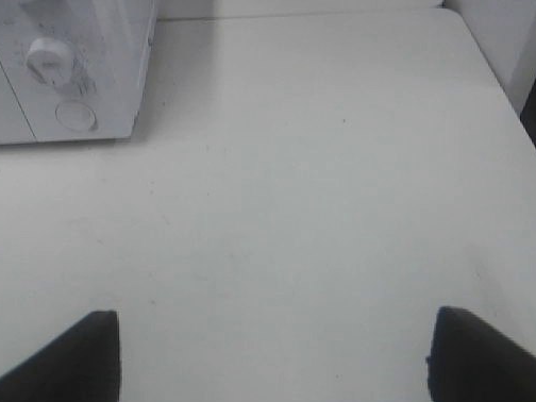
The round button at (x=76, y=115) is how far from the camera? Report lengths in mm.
I'd estimate 500 mm.
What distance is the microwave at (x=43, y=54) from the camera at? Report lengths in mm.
About 433 mm from the camera.
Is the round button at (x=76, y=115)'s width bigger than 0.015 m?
yep
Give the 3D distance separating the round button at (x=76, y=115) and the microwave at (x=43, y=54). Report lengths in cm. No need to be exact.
~8 cm
